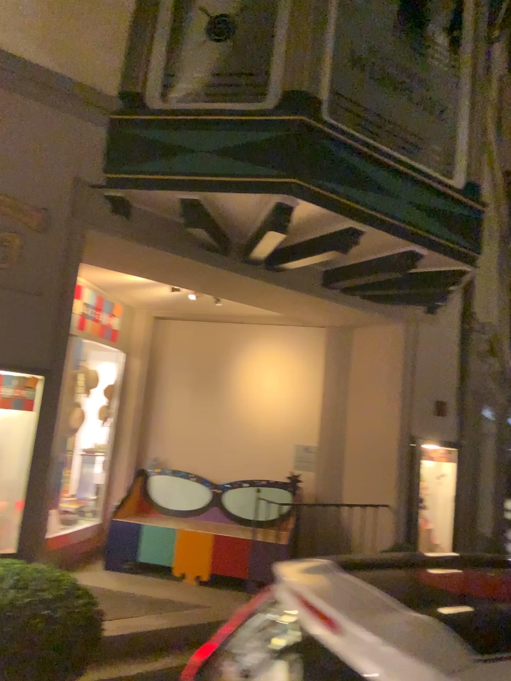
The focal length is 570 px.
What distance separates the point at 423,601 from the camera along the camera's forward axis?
1.30 meters

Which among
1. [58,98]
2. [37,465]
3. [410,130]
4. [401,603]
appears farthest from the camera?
[410,130]

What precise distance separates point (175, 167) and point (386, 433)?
2.93 m

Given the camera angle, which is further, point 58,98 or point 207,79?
point 207,79

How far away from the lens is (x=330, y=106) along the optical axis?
3.42 metres

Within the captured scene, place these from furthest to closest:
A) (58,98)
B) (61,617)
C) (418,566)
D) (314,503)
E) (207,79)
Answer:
(314,503), (207,79), (58,98), (61,617), (418,566)

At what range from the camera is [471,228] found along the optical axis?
13.3 ft

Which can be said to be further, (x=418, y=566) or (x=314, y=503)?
(x=314, y=503)

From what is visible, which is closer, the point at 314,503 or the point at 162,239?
the point at 162,239

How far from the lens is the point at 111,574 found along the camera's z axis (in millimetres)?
4711

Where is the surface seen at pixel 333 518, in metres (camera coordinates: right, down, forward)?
(0.65, 1.53, 4.68)

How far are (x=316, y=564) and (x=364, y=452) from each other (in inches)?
137

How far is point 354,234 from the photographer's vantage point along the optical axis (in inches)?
142

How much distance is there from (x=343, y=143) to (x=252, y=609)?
270cm

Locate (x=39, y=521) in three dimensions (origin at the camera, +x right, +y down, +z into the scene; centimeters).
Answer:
(-114, 100, 301)

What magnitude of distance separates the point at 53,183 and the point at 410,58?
2.60m

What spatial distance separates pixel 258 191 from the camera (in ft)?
10.5

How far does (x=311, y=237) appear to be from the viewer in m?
3.62

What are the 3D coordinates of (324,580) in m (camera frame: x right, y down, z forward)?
(0.18, 0.62, 1.43)

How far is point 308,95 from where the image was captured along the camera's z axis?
3.29 m

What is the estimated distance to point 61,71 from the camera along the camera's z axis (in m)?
3.26

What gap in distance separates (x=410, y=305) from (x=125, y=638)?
3.26 meters

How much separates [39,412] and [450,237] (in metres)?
2.90
